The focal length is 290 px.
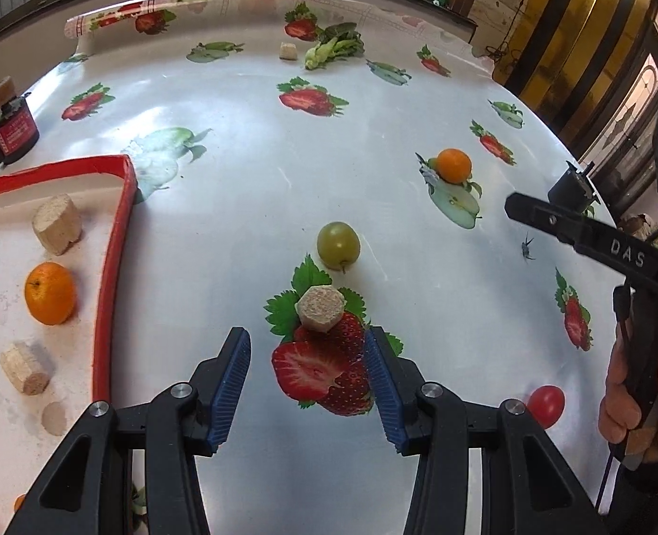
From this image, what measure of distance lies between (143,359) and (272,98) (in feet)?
0.88

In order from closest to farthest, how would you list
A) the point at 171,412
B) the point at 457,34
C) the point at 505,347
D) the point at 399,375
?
1. the point at 171,412
2. the point at 399,375
3. the point at 505,347
4. the point at 457,34

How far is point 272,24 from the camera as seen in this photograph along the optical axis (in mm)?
367

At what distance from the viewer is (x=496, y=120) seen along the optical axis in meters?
0.41

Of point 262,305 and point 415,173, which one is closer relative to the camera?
point 262,305

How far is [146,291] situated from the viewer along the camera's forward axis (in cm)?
14.5

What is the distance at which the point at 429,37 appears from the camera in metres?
0.44

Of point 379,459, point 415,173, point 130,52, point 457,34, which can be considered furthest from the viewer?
point 457,34

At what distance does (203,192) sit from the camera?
187 mm

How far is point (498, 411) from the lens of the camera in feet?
0.23

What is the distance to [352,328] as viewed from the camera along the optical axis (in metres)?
0.17

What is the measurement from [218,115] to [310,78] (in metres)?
0.14

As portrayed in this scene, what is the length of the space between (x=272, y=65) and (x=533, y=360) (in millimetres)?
431

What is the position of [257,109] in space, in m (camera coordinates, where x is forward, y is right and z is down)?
(0.249, -0.068, -0.154)

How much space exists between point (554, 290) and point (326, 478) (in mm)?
269

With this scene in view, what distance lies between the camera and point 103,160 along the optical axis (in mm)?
147

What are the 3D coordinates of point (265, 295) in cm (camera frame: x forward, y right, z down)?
(16.3, -3.6, 1.6)

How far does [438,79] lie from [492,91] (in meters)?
0.17

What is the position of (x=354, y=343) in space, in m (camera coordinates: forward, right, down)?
(0.162, 0.015, 0.043)

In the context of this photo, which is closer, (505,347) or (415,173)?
(505,347)

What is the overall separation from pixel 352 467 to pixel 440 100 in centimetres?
45.7

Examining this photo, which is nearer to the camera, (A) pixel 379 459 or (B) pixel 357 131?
(A) pixel 379 459

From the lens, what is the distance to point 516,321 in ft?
0.66
